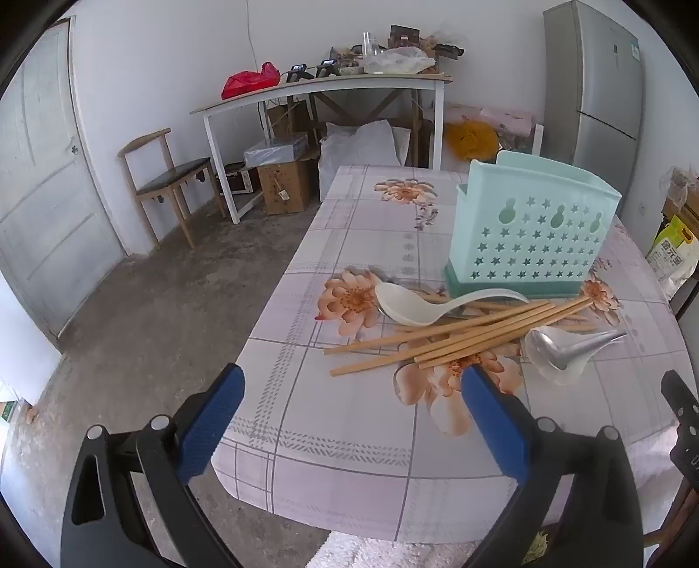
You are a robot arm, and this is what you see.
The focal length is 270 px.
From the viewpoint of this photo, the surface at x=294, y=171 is 1.292 m away.
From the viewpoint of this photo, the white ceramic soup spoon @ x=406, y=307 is 0.240 m away.
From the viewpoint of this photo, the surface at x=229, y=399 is 0.089 m away.
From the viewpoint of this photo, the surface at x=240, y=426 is 0.179 m away.
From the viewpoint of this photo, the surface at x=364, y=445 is 0.167 m away.
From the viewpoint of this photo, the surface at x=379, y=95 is 1.642 m away.
